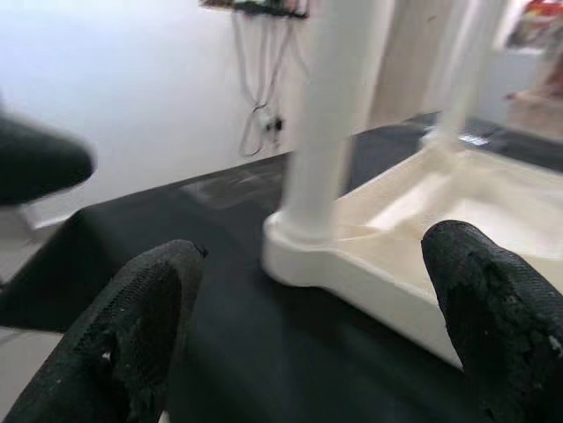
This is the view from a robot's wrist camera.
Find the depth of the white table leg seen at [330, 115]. 24.9 centimetres
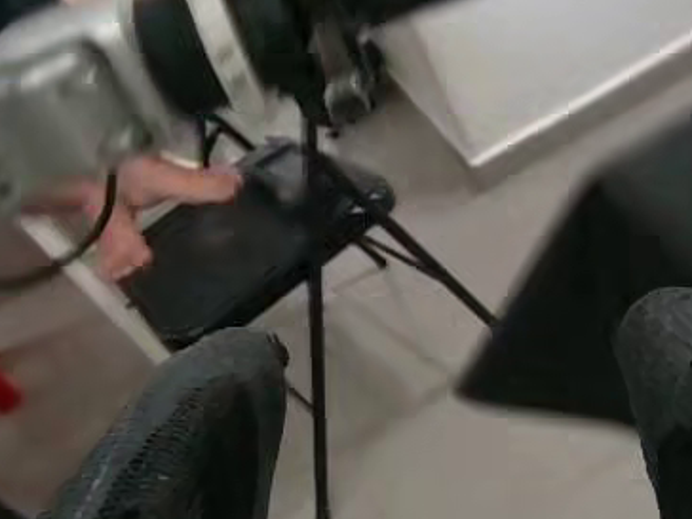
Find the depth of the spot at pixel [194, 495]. 7.1 centimetres
